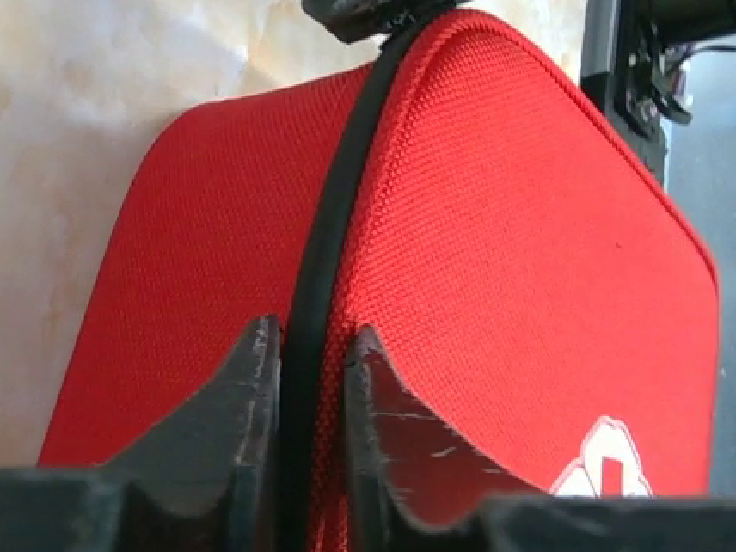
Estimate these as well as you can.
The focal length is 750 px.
> Distance of the surface at (477, 257) from the lens?
A: 387mm
B: 113mm
C: 170mm
D: 257mm
C
> Determine whether the surface at (263, 337) is positioned at a distance of less than 60mm from the camera.
A: No
B: Yes
A
> Could you estimate how far the surface at (121, 322) is from the camera?
A: 183mm
B: 316mm
A
> Quick one: the surface at (145, 67) or the surface at (492, 528), which is farther out from the camera?
A: the surface at (145, 67)
B: the surface at (492, 528)
A
> Guess how far the surface at (490, 183) is from the lens.
A: 102mm
B: 174mm
C: 60mm
B
> Along the viewing direction, how far away is the surface at (112, 318)?
A: 99mm
B: 186mm
B
